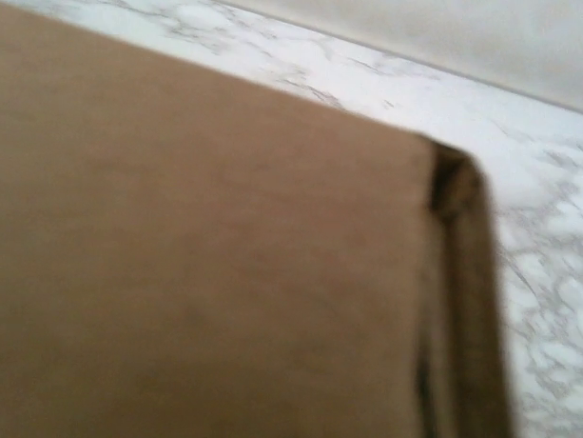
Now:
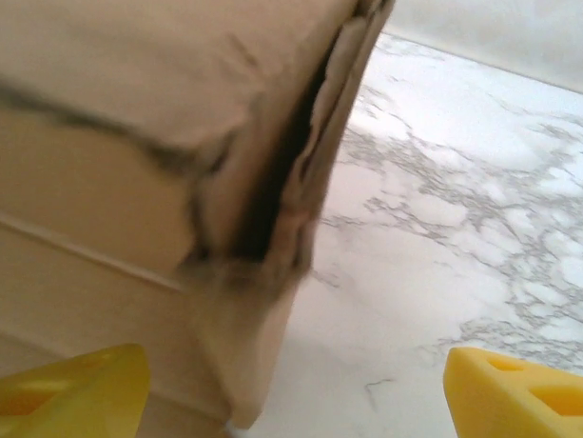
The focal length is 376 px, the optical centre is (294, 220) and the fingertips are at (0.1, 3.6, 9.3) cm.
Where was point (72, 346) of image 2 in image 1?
out of view
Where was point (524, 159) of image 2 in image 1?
[530, 193]
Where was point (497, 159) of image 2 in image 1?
[503, 195]
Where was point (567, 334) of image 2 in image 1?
out of view
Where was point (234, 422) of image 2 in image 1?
out of view
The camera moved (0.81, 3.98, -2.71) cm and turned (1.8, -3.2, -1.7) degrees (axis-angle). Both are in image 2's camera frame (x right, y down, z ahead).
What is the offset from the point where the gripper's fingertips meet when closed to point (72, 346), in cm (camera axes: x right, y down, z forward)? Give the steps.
Same point in image 1: out of view, so can't triangulate
Estimated depth ≈ 16.6 cm
Right of the camera = (x - centre x) × depth / focal length = (72 - 294) × 16.6 / 376 = -9.8 cm
Down from the camera = (y - centre y) × depth / focal length = (346 - 220) × 16.6 / 376 = 5.6 cm
From the fingertips = (right, down, depth) - fingertips = (-9.8, 5.6, 16.6) - (0.1, 3.6, 9.3) = (-9.9, 2.0, 7.3) cm
Between the fingers? no
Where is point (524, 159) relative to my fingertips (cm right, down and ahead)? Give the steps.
Same point in image 1: (530, 193)
Lens distortion: small
With the camera's turn undone = (530, 193) rotated by (-1.8, 3.2, 1.7) degrees = (561, 212)
Shift in y = 212 - 159 = 53 px
Pixels from centre = 212 - 220 = -8 px
Depth = (focal length × move down - pixels from centre × move ahead) / shift = (376 × 3.98 - (-8) × (-2.71)) / 53 = (1496.48 - 21.68) / 53 = 1474.8 / 53 = 27.8 cm
Right of the camera ≈ 17.2 cm
Down from the camera ≈ -4.6 cm
From the fingertips = (right, down, depth) - fingertips = (17.2, -4.6, 27.8) - (0.1, 3.6, 9.3) = (17.1, -8.2, 18.5) cm
Between the fingers? no
